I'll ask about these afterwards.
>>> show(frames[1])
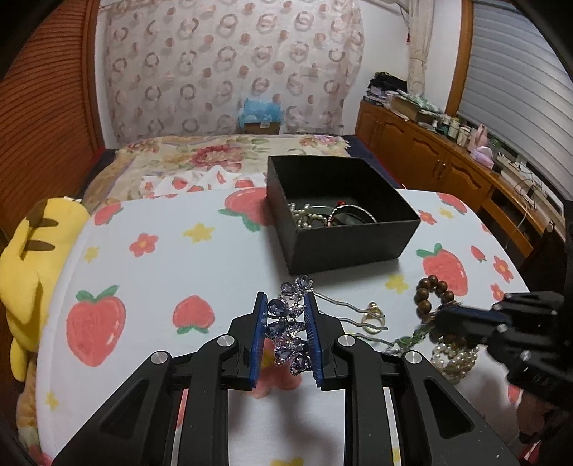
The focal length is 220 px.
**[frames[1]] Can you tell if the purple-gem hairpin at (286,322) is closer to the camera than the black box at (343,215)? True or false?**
True

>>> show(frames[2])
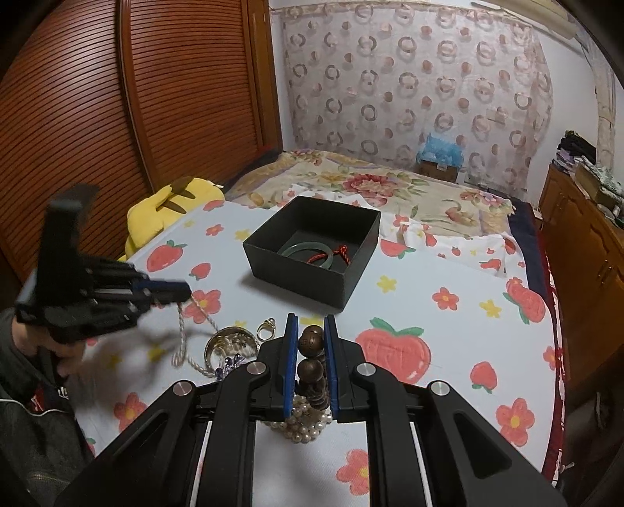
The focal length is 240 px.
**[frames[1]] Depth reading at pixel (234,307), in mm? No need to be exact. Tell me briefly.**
Pixel (234,307) sits 170 mm from the camera.

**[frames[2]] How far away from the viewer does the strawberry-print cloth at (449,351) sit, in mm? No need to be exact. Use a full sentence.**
Relative to the camera, the strawberry-print cloth at (449,351) sits at a depth of 206 mm.

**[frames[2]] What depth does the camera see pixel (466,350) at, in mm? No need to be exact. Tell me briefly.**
The camera sees pixel (466,350) at a depth of 203 mm.

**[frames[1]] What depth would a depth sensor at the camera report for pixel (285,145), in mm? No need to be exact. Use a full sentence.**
The distance between the camera and pixel (285,145) comes out to 1123 mm.

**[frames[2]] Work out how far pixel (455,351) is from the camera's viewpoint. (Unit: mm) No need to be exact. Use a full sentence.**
From where the picture was taken, pixel (455,351) is about 204 mm away.

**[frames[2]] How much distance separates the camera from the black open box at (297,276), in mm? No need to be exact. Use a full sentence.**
The camera sees the black open box at (297,276) at a depth of 260 mm.

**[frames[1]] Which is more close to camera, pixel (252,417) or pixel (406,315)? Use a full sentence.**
The nearer to the camera, of pixel (252,417) and pixel (406,315), is pixel (252,417).

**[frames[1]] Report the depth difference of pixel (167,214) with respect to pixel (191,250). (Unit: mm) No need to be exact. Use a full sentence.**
From the camera, pixel (167,214) is more distant than pixel (191,250) by 33 mm.

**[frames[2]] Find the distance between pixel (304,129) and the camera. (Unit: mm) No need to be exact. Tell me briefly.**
Along the camera's viewing axis, pixel (304,129) is 2081 mm out.

